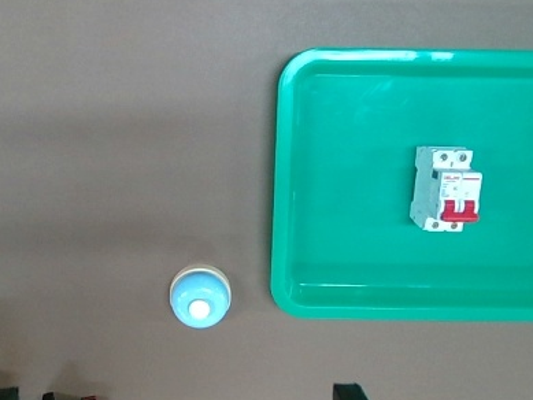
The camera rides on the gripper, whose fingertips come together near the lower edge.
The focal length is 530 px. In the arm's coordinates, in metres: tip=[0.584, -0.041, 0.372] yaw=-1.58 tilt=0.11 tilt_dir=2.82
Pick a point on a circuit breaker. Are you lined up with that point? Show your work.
Circuit breaker: pixel (444, 206)
Where the gripper would land: (210, 177)
Error right in the image: about 0.209 m
Error up in the image: about -0.014 m
Image right, in the arm's axes = (cos(yaw), sin(yaw)) = (cos(-1.58), sin(-1.58)) = (-0.009, -1.000)
Image up, in the arm's axes = (-sin(yaw), cos(yaw)) = (1.000, -0.009)
Move = error right * image right + error up * image up = 0.209 * (-0.009, -1.000) + (-0.014) * (1.000, -0.009) = (-0.016, -0.209) m
New position = tip + move = (0.584, -0.041) + (-0.016, -0.209) = (0.568, -0.250) m
Distance to move = sqrt((-0.016)^2 + (-0.209)^2) = 0.210 m
Lined up (within 0.02 m)? 0.210 >= 0.02, so no
